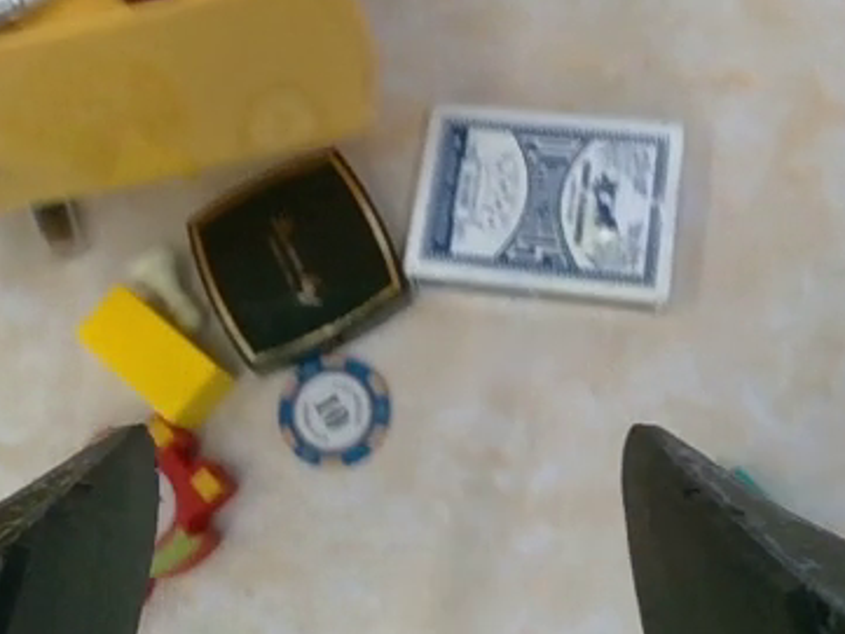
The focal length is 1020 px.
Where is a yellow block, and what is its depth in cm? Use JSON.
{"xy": [129, 333], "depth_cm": 35.3}
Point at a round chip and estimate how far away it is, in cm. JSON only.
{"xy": [338, 396], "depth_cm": 35.9}
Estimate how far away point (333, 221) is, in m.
0.36
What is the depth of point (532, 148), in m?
0.36
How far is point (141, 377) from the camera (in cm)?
34.8
